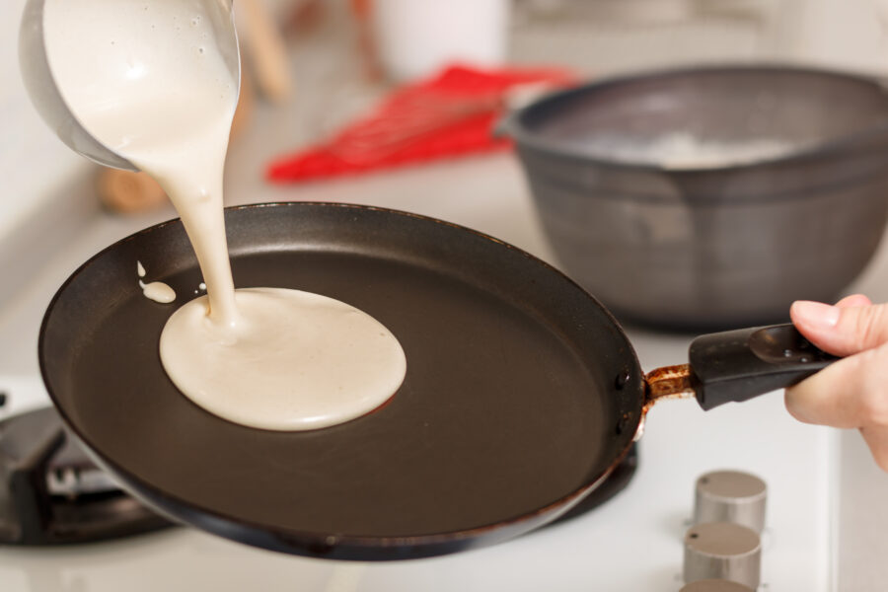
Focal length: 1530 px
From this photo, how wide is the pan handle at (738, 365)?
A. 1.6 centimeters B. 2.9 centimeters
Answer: B
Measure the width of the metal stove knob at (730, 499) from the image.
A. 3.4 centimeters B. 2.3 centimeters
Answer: A
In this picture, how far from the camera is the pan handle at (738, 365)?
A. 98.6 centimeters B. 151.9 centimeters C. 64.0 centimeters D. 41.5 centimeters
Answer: C
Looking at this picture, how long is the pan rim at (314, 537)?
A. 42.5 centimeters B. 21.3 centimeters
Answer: B
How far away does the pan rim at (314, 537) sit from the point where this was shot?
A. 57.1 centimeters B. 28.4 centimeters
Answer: A
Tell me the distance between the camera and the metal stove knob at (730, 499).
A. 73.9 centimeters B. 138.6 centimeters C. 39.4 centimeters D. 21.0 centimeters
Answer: A
